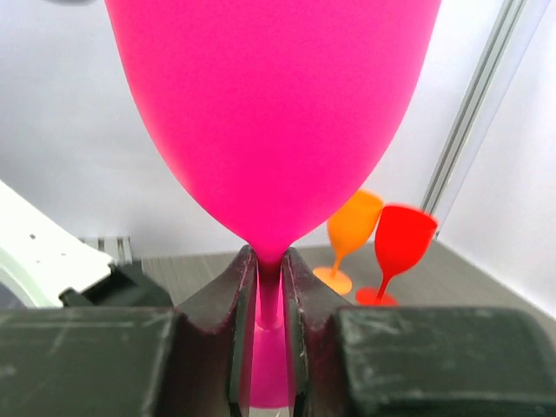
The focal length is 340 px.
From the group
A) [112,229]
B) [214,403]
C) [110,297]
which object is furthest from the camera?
[112,229]

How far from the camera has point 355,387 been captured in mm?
33

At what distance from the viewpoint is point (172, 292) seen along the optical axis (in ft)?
1.656

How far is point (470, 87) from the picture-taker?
2.490ft

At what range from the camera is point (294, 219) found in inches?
3.82

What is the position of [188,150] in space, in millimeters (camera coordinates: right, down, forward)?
(-20, -15, 83)

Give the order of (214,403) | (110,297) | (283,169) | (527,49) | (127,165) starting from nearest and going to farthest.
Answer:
(214,403) < (283,169) < (110,297) < (127,165) < (527,49)

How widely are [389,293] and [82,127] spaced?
1.865 feet

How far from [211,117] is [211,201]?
0.087ft

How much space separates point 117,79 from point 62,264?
317 millimetres

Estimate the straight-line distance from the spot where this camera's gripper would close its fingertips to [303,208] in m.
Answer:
0.059

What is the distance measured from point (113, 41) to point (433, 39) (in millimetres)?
578

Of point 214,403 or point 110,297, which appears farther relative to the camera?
point 110,297

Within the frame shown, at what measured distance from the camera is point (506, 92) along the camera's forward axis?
729 millimetres

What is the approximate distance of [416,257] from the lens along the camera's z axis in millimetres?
500

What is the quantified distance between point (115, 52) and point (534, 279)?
2.828 ft

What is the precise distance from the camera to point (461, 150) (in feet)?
2.635

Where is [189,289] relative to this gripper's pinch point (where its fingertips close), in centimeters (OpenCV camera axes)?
(-12.5, 10.0, 36.9)

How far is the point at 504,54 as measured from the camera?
2.329 ft

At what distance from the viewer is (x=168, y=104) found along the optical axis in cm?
7.5

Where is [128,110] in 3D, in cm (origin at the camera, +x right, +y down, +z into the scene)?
(-21.8, -15.3, 50.9)

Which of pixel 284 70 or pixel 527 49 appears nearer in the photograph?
pixel 284 70

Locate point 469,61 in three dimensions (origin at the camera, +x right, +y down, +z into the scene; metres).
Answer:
(0.423, -0.326, 0.727)

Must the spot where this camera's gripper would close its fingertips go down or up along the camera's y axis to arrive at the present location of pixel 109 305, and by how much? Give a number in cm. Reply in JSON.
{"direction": "down", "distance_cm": 5.5}

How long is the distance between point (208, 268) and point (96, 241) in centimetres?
19.5

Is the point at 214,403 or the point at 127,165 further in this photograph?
the point at 127,165

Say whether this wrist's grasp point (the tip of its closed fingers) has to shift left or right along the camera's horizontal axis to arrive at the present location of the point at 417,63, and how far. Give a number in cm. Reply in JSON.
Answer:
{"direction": "right", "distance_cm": 3.5}
